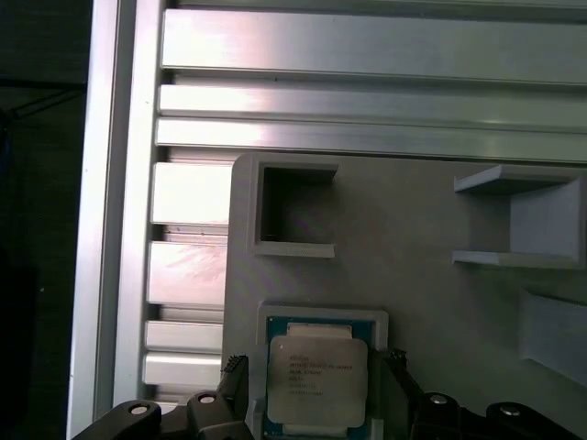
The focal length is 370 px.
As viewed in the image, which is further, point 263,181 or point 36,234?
point 36,234

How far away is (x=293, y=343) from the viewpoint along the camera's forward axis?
15.8 centimetres

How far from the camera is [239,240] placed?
0.176 metres

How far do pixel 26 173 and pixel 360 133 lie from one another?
1.188 m

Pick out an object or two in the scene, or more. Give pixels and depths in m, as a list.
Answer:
- cpu [318, 371]: 0.156 m
- grey fixture plate [413, 238]: 0.174 m

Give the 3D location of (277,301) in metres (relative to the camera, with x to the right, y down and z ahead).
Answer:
(-0.007, 0.036, 0.174)

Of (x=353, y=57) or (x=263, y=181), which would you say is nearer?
(x=263, y=181)

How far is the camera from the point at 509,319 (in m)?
0.171

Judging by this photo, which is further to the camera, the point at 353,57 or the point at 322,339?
the point at 353,57

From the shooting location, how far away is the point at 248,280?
17.5 cm

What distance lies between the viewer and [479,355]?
17.1 centimetres

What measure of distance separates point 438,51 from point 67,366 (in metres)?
1.195

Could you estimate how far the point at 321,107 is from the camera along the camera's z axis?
0.602 feet

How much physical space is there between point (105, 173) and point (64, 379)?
43.17 inches

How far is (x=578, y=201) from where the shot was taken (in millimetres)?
133

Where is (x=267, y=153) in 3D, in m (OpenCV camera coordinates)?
(-0.012, -0.035, 0.180)

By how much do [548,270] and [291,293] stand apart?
0.406 ft

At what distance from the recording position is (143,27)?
0.609 feet
